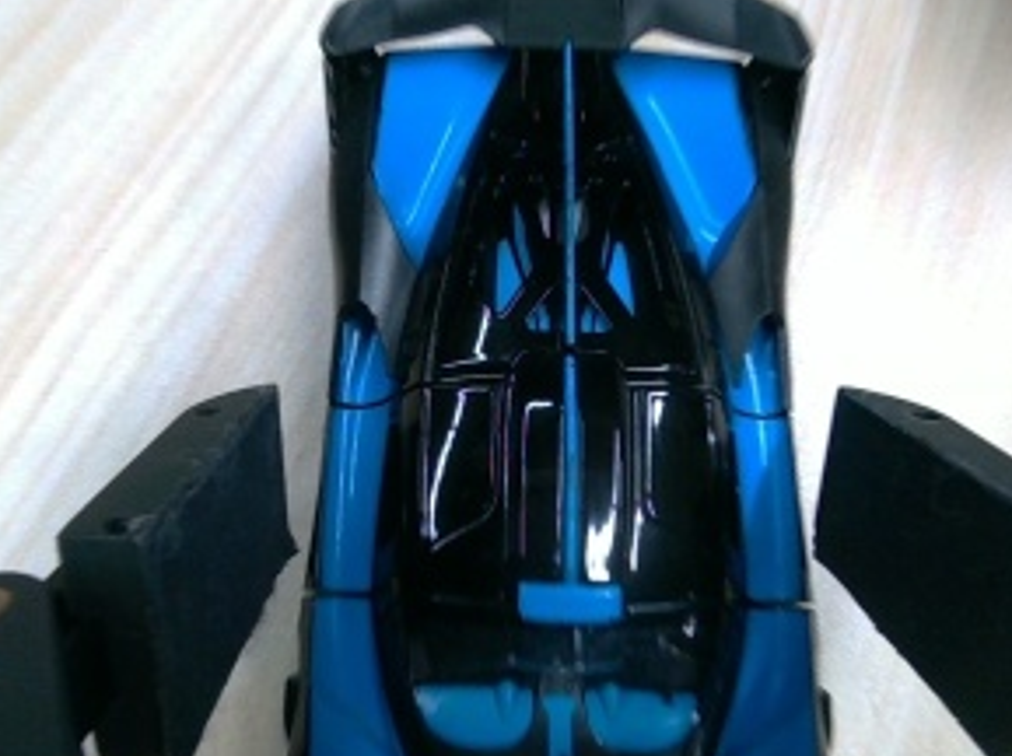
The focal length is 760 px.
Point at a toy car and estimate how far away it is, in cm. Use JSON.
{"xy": [555, 621], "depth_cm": 7.8}
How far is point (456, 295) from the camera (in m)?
0.088
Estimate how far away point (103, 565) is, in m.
0.062
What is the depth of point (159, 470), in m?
0.072
